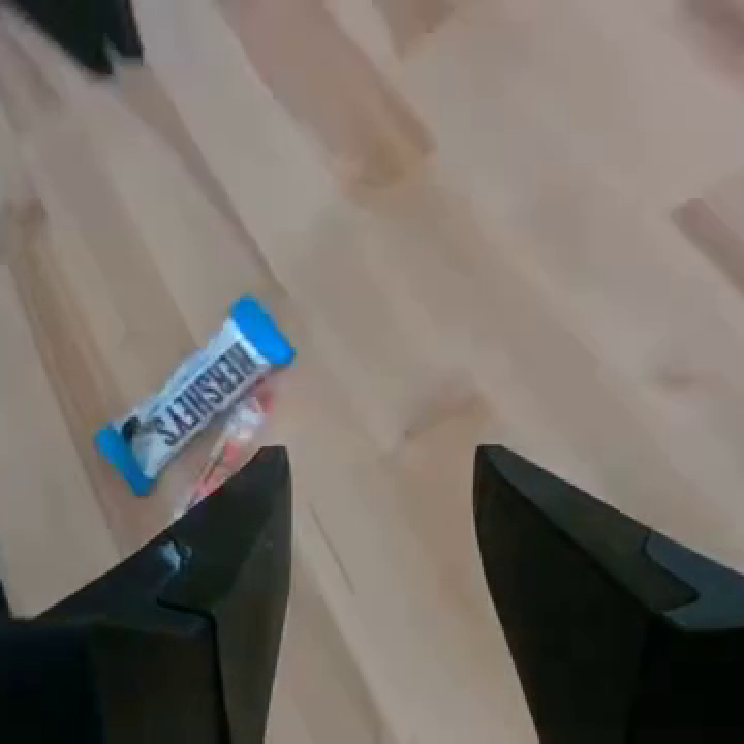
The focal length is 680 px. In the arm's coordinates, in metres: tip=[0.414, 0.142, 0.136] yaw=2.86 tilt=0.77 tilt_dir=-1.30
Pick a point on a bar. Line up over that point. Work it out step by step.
Bar: at (197, 399)
Going straight down, the gripper lands at: (549, 520)
Gap right in the picture ≈ -0.131 m
Gap up in the picture ≈ 0.051 m
Picture right, in the arm's axes = (cos(yaw), sin(yaw)) = (cos(2.86), sin(2.86)) = (-0.961, 0.278)
Picture up, in the arm's axes = (-sin(yaw), cos(yaw)) = (-0.278, -0.961)
Move = gap right × picture right + gap up × picture up = -0.131 × (-0.961, 0.278) + 0.051 × (-0.278, -0.961) = (0.112, -0.085) m
Goal = tip + move = (0.414, 0.142) + (0.112, -0.085) = (0.526, 0.057) m
Length of the move = √(0.112² + (-0.085)²) = 0.141 m
Lined up to begin with (within 0.02 m)? 0.141 ≥ 0.02, so no
